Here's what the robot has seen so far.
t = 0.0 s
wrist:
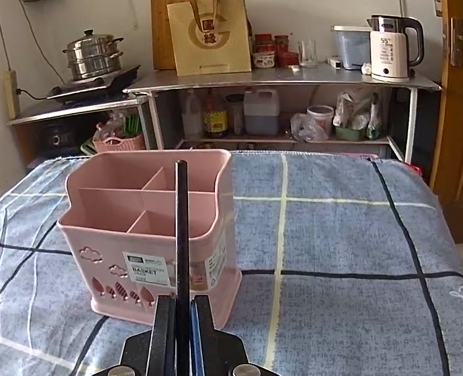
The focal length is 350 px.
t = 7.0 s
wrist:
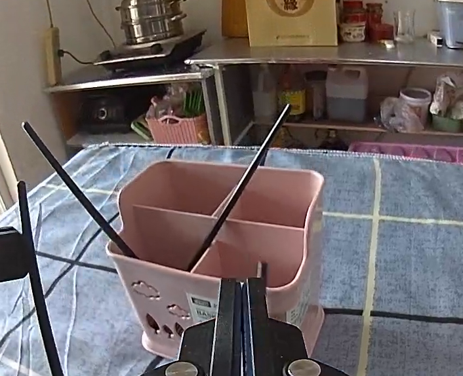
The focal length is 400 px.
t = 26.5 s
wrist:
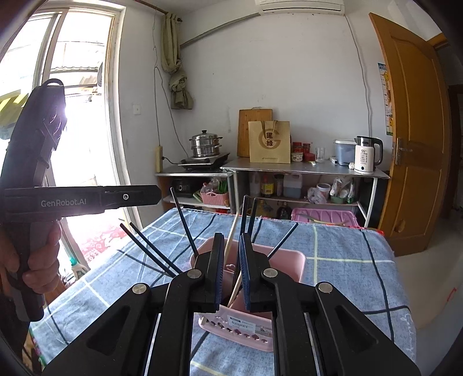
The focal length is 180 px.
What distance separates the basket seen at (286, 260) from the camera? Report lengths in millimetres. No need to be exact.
About 225 millimeters.
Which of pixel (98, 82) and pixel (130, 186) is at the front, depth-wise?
Pixel (130, 186).
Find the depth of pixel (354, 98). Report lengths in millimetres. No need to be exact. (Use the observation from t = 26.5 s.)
About 1061 millimeters.
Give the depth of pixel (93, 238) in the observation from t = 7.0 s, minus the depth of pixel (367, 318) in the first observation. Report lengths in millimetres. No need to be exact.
197 millimeters.
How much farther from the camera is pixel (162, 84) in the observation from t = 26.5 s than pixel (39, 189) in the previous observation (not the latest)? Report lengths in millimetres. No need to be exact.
715 millimeters.
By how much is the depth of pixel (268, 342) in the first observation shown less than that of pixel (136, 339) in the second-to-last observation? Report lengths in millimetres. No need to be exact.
64 millimeters.
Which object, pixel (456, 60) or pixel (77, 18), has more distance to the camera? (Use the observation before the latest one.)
Pixel (77, 18).
